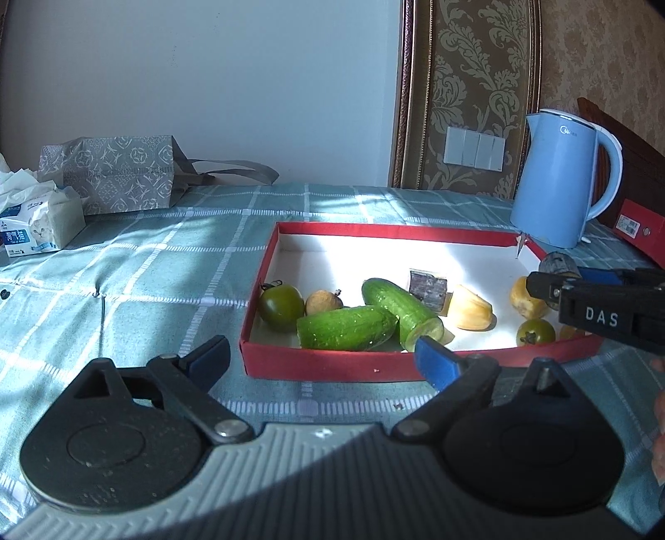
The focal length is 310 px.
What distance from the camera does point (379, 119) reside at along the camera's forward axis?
642 mm

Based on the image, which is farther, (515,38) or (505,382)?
(515,38)

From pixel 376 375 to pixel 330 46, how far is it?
674 mm

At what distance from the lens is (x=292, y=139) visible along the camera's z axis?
670mm

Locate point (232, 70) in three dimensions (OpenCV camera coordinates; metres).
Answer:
(-0.206, -0.442, 0.590)

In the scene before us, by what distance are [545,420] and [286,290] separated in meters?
0.20

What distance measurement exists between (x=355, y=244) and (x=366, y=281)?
3.78 inches

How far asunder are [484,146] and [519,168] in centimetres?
13.6

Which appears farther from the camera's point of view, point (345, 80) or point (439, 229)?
point (345, 80)

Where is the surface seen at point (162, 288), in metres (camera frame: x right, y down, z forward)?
(-0.154, 0.025, 0.271)

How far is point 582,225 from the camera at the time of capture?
41.5 centimetres

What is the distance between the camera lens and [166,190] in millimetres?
431

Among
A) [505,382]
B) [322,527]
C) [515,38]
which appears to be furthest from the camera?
[515,38]

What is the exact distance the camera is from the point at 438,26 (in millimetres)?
506

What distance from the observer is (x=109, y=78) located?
0.55 m

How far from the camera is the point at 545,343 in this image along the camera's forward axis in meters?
0.18

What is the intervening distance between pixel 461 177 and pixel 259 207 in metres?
0.50

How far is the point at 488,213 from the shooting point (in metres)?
0.52

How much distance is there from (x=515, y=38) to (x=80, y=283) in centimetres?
99.2

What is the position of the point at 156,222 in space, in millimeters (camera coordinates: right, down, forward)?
(-244, -61, 410)

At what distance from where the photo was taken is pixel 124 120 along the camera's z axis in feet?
2.02

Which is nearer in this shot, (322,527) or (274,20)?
(322,527)

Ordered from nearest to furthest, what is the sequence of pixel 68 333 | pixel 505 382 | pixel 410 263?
1. pixel 505 382
2. pixel 68 333
3. pixel 410 263
